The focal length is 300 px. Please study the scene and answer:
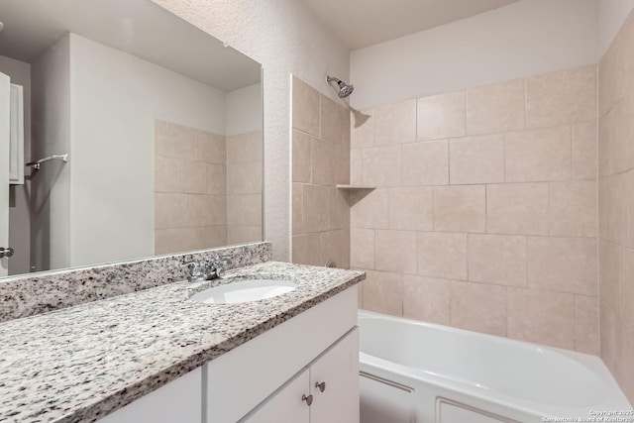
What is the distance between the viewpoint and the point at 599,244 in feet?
5.10

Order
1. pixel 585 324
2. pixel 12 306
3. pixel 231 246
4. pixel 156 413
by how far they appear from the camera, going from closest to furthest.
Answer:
pixel 156 413
pixel 12 306
pixel 231 246
pixel 585 324

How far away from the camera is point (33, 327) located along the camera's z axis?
2.16ft

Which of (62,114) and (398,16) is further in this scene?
(398,16)

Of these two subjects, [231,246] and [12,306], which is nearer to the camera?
[12,306]

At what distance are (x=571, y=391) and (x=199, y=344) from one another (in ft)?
5.98

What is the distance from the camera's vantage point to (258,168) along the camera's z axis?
58.1 inches

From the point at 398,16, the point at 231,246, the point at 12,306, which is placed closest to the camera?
the point at 12,306

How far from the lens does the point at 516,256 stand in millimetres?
1756

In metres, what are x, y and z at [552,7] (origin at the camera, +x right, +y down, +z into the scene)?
(1.29, -1.12, 1.66)

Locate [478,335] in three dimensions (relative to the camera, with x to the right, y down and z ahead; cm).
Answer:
(97, 74, 180)

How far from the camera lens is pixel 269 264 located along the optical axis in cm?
140

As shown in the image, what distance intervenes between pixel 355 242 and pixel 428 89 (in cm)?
118

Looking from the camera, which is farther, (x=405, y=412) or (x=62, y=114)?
(x=405, y=412)

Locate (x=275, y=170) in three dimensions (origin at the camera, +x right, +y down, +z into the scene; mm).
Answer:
(-216, -213, 1579)

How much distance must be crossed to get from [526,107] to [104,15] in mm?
2013

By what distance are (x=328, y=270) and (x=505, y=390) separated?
4.32 feet

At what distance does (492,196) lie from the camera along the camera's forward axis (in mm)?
1812

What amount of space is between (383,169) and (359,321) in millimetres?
1078

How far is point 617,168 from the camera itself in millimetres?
1284

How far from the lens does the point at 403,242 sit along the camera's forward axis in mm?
2100

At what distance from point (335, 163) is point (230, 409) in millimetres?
1674

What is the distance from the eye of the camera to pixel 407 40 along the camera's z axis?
2.09 metres
